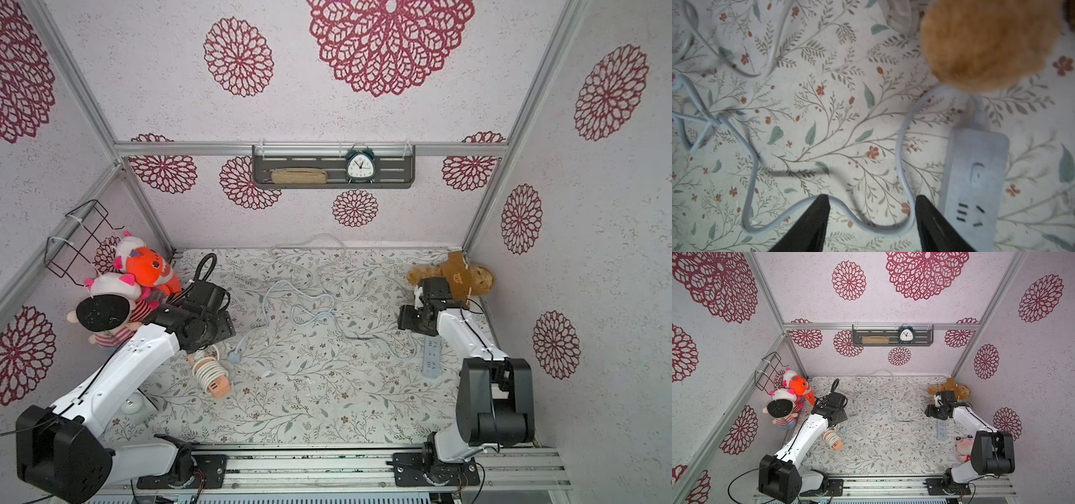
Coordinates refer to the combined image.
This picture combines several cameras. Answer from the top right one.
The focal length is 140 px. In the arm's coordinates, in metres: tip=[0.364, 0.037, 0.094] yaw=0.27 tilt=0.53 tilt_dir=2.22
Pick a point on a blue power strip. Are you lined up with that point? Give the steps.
Blue power strip: at (977, 174)
Going straight down, the gripper lands at: (886, 169)
Error right in the image ≈ 0.088 m
Error up in the image ≈ 0.007 m (measured parallel to the ground, though from here the point appears below the landing spot)
Image right, in the arm's axes = (cos(yaw), sin(yaw)) = (cos(0.27), sin(0.27)) = (0.964, 0.267)
Image up, in the arm's axes = (-sin(yaw), cos(yaw)) = (-0.267, 0.964)
Move = error right × image right + error up × image up = 0.088 × (0.964, 0.267) + 0.007 × (-0.267, 0.964) = (0.083, 0.030) m
Goal = tip + move = (0.364, 0.037) + (0.083, 0.030) = (0.447, 0.067) m
Length of the move = √(0.083² + 0.030²) = 0.088 m
Lined up (within 0.02 m)? 0.088 ≥ 0.02, so no
